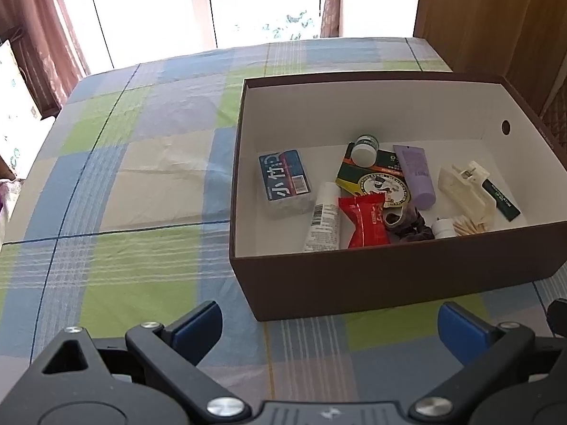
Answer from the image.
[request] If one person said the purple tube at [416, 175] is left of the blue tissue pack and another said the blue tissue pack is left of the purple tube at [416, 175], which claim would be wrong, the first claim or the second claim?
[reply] the first claim
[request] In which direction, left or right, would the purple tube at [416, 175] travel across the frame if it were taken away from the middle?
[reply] right
